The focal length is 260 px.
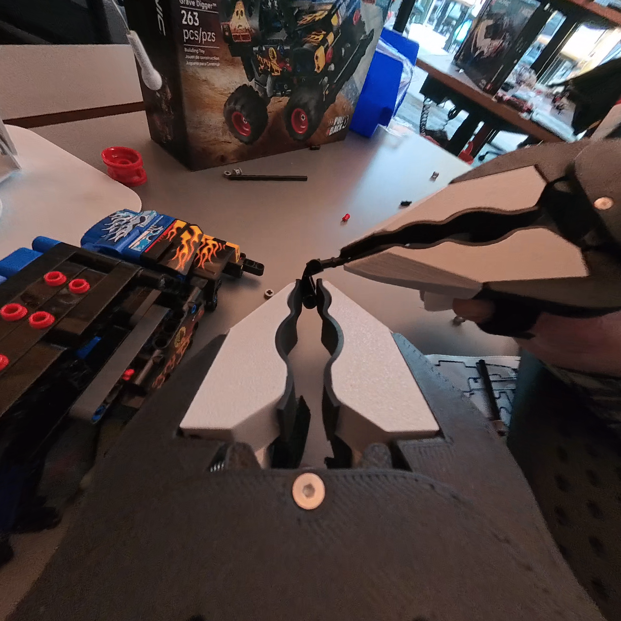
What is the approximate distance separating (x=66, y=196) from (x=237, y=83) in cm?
18.0

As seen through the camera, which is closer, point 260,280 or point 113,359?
point 113,359

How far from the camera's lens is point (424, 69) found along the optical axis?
121.0cm

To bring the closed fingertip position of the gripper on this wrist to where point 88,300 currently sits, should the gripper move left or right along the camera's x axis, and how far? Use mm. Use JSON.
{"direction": "left", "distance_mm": 79}

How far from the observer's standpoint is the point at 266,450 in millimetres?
154

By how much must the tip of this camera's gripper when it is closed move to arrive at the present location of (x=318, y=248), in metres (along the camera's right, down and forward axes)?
(0.008, -0.048, 0.113)

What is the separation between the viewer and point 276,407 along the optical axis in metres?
0.07

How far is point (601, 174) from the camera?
0.389ft

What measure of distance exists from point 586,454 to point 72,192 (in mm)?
448

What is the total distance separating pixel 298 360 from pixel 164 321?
9.7 centimetres

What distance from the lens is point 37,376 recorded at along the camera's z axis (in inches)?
2.94

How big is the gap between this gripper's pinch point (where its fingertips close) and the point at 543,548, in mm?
127

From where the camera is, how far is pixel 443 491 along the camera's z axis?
4.9cm

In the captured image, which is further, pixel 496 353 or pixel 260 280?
pixel 496 353

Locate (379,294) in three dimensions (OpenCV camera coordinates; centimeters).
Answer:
(6.7, -1.5, 25.2)

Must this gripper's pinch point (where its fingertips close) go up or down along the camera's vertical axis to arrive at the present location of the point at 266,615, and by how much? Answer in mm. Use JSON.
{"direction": "down", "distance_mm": 58}

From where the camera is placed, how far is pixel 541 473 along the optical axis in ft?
0.57

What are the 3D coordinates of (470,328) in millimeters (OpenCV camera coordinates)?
(159, 18, 259)

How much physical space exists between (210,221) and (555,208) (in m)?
0.25

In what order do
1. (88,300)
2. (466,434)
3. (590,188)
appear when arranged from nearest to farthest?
(466,434)
(88,300)
(590,188)

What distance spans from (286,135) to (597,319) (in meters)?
0.34

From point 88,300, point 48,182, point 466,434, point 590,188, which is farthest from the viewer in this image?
point 48,182

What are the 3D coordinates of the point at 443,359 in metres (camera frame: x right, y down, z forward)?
(0.115, 0.042, 0.226)

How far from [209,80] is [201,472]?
0.30 metres

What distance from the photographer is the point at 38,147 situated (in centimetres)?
23.4

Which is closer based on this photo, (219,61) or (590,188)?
(590,188)

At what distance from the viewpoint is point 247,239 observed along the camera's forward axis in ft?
0.81
